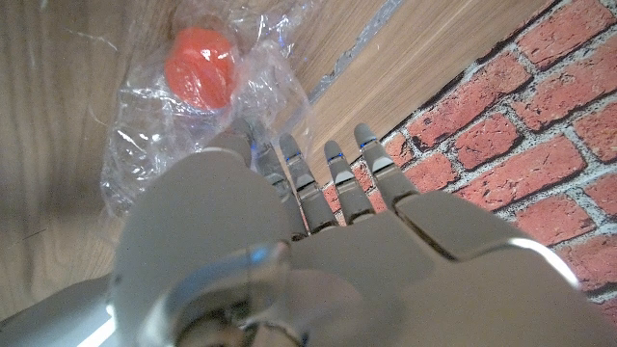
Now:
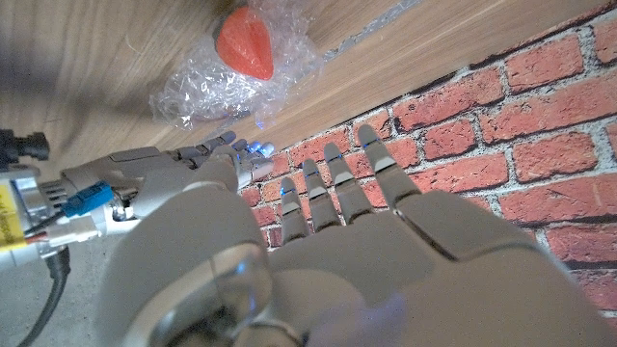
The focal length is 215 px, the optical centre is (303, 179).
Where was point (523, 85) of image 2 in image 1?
[551, 57]
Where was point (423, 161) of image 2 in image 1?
[464, 173]
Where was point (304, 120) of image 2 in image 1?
[314, 166]
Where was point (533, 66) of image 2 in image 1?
[552, 35]
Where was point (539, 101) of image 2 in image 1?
[580, 67]
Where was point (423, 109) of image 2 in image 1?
[442, 119]
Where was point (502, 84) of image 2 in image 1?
[524, 65]
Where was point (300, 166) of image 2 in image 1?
hidden
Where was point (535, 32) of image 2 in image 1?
[537, 5]
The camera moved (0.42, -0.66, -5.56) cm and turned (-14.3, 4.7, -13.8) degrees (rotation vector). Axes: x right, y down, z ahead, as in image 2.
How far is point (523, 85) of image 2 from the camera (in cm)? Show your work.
Same point in image 1: (551, 57)
Lens distortion: small, but non-square pixels can throw off triangulation
Depth ≈ 35.8 cm
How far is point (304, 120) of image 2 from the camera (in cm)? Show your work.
Same point in image 1: (314, 166)
Lens distortion: small
Corrected for the turn = (314, 166) rotated by (14.3, -4.7, 13.8) degrees = (306, 112)
Parallax in y = 112 - 120 = -8 px, too small to triangulate
Depth ≈ 45.0 cm
